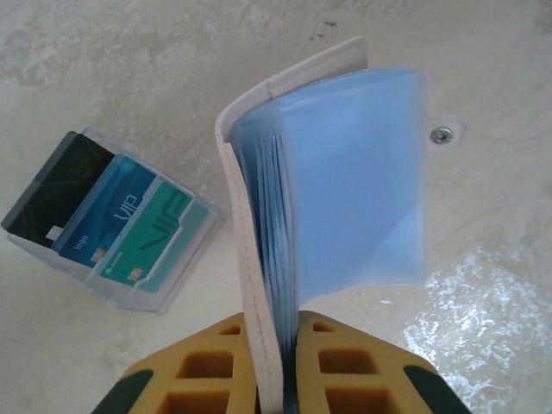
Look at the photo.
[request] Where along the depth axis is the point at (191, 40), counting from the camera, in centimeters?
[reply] 34.0 centimeters
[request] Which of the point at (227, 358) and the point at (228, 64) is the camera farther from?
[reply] The point at (228, 64)
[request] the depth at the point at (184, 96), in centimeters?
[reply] 32.9 centimeters
